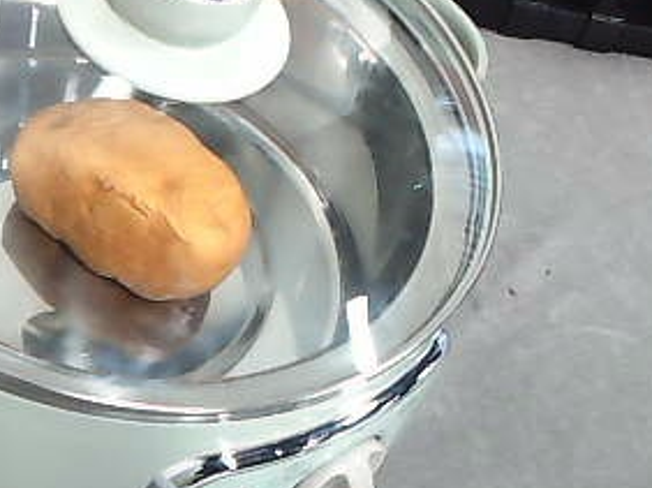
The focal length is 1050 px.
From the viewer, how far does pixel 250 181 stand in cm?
46.0

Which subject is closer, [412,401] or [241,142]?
[412,401]

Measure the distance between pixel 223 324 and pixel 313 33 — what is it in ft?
0.405

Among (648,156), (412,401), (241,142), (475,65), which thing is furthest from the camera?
(648,156)

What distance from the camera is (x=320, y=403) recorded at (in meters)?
0.297

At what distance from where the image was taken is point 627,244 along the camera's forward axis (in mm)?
584

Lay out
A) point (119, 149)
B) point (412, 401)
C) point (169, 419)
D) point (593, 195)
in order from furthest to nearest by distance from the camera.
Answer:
point (593, 195), point (119, 149), point (412, 401), point (169, 419)

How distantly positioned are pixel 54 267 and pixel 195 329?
60 mm

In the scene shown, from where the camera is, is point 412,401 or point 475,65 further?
point 475,65

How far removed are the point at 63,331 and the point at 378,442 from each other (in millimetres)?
142

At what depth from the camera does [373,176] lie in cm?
42.8

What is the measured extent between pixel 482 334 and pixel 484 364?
1.7 cm

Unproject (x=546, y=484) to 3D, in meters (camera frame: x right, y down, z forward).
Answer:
(0.100, 0.109, 0.471)

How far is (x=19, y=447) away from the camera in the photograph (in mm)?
283

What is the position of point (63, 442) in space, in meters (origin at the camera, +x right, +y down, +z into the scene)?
(-0.071, 0.054, 0.279)

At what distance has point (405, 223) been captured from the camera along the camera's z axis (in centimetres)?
39.4

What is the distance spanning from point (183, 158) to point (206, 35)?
0.083 m

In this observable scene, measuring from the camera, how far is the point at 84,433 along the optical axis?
276 millimetres

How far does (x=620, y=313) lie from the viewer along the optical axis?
55.0 centimetres

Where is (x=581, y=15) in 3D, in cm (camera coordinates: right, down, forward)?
(15.8, -14.1, 66.2)

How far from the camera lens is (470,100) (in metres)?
0.396

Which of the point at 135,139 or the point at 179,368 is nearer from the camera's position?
the point at 135,139

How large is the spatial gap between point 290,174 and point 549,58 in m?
0.265
